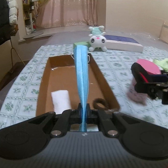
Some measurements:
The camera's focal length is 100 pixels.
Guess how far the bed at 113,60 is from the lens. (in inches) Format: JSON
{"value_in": 21.6}
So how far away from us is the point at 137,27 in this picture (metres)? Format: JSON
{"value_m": 1.280}
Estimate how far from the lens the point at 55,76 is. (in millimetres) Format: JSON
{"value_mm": 427}
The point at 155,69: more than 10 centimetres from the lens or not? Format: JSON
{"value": true}
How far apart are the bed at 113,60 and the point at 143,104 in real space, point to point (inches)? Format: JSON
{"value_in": 13.0}
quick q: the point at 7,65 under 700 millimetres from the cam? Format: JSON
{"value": false}
